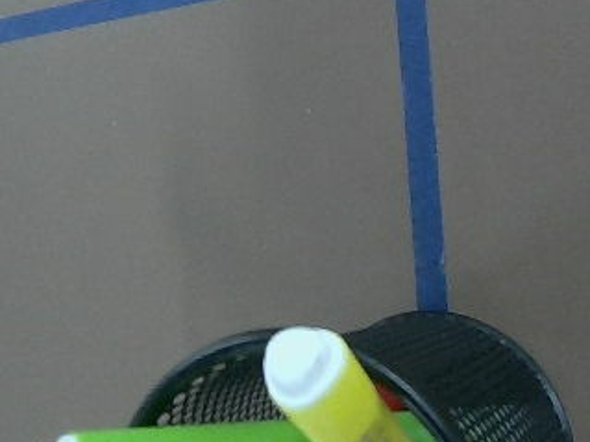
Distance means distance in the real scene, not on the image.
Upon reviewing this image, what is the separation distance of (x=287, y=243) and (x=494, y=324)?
7.3cm

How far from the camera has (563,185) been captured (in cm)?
24.3

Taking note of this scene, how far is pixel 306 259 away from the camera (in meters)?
0.28

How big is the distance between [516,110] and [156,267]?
0.452 feet

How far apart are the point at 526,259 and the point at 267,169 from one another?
9.1cm

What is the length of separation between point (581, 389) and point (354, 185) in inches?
3.60

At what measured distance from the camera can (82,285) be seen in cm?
32.3

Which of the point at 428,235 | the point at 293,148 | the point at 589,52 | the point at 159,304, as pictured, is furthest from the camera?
the point at 159,304

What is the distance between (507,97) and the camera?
0.25 metres

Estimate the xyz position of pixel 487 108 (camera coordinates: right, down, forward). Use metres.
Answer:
(0.058, -0.034, 0.253)

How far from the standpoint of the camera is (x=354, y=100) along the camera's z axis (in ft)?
0.90

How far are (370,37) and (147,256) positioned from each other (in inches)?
4.39

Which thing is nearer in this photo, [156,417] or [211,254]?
[156,417]

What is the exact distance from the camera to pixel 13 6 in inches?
13.43

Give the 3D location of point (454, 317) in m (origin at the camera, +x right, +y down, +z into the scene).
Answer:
(0.047, 0.028, 0.254)

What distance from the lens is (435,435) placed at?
17.0cm

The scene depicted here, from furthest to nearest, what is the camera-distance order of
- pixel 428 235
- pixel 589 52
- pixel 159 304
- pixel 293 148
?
pixel 159 304
pixel 293 148
pixel 428 235
pixel 589 52

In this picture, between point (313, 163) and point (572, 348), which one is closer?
point (572, 348)

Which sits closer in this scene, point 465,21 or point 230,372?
point 230,372

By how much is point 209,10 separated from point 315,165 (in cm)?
7.0

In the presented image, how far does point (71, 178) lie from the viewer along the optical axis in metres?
0.33

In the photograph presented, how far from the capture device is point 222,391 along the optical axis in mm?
206

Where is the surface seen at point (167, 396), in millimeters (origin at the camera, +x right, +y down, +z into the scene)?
(-28, 38, 192)
